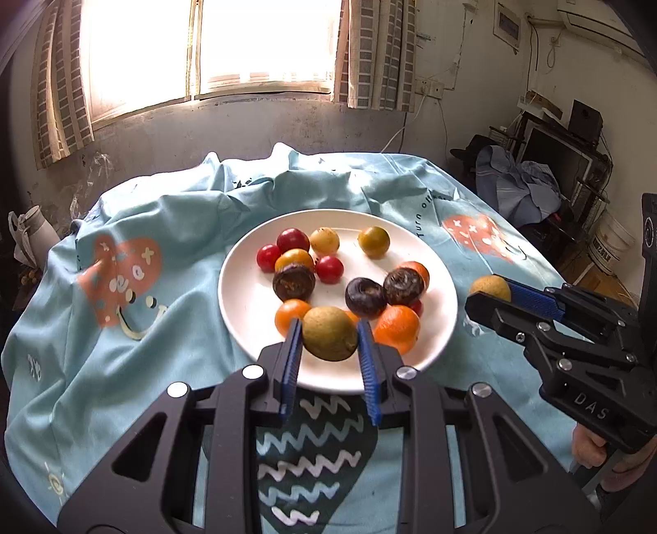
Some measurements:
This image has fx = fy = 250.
The straight-line distance between the blue patterned cloth near (123, 329) and the white plate near (242, 295) is 0.153 metres.
The distance between the lens and the round green-brown fruit near (329, 339) is 0.113 metres.
Of the blue patterned cloth near (123, 329) and the surface at (521, 141), the lower depth value goes to the blue patterned cloth near (123, 329).
The white plate near (242, 295) has a depth from the camera of 0.250 metres.
Of the two, the surface at (143, 170) and the surface at (476, 118), the one nearest the camera is the surface at (143, 170).
The depth of the surface at (339, 243) is 0.338 metres.
The depth of the surface at (373, 139) exceeds that of the surface at (175, 112) by 0.347 metres.
The camera is separated from the surface at (394, 288) by 0.231 metres.
